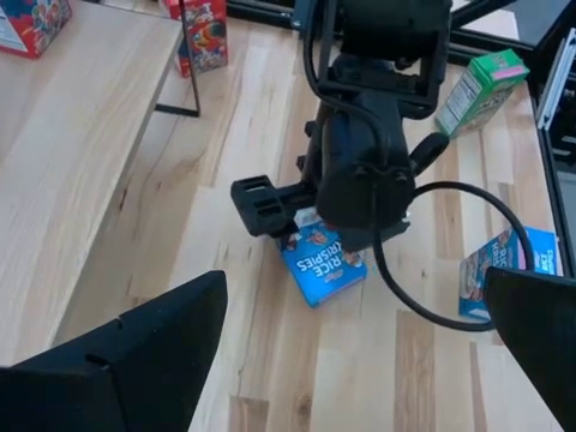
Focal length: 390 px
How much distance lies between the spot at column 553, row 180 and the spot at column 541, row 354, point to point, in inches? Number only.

24.4

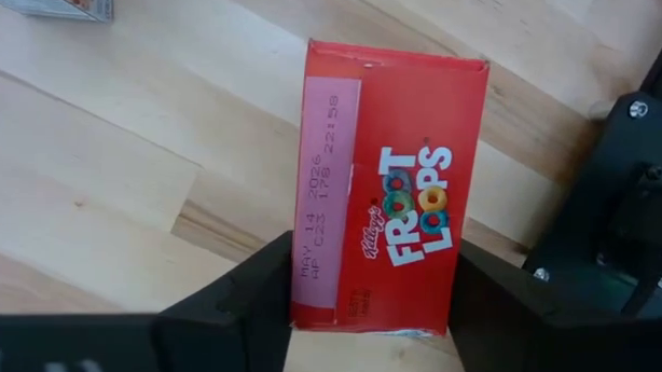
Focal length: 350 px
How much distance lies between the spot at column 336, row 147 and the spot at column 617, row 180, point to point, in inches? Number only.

7.4

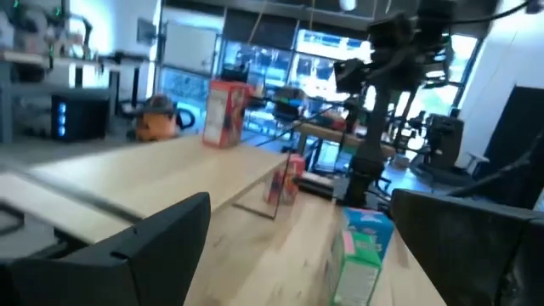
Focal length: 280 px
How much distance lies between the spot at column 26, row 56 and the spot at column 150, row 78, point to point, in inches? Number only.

61.5

